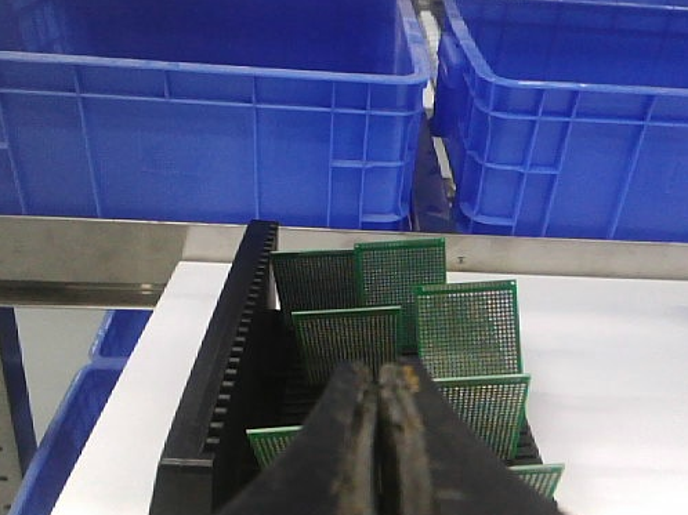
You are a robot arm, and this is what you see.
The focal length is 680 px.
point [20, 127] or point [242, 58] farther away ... Point [242, 58]
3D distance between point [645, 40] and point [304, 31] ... 423 mm
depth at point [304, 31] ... 821 mm
